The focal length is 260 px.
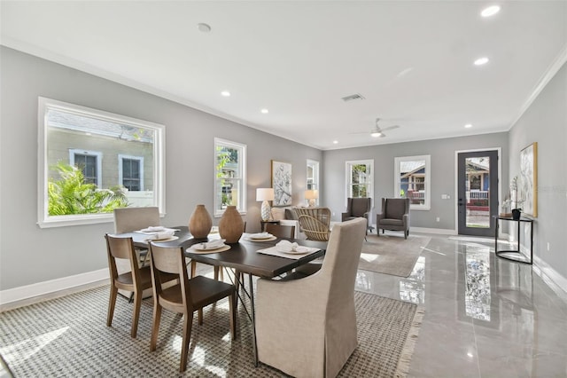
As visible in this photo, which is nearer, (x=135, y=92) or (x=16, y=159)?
(x=16, y=159)

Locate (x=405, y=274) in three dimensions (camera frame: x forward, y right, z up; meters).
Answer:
(3.68, 1.71, -1.20)

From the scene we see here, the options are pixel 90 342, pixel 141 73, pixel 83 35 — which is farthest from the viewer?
pixel 141 73

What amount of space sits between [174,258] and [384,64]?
3043 millimetres

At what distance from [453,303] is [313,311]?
204 centimetres

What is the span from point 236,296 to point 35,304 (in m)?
2.20

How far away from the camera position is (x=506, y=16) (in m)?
2.25

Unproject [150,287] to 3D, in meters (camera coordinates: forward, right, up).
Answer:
(2.17, -1.11, -0.81)

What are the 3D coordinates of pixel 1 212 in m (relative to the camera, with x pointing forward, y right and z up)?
(2.62, -2.83, -0.24)

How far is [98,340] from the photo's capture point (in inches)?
81.8

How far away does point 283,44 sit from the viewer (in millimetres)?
2705

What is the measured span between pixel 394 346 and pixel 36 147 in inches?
157

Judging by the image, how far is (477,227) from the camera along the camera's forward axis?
6695mm

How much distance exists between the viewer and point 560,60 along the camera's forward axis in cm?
296

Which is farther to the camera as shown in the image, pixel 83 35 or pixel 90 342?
pixel 83 35

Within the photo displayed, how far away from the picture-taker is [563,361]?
182 centimetres

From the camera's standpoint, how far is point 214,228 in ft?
13.4

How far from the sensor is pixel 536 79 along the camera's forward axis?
352cm

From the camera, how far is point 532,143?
13.9 ft

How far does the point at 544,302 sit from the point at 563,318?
40 cm

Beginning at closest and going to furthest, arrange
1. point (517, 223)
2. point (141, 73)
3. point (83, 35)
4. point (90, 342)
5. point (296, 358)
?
point (296, 358), point (90, 342), point (83, 35), point (141, 73), point (517, 223)

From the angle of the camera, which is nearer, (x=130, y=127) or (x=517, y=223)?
(x=130, y=127)

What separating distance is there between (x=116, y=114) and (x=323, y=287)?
3.53m
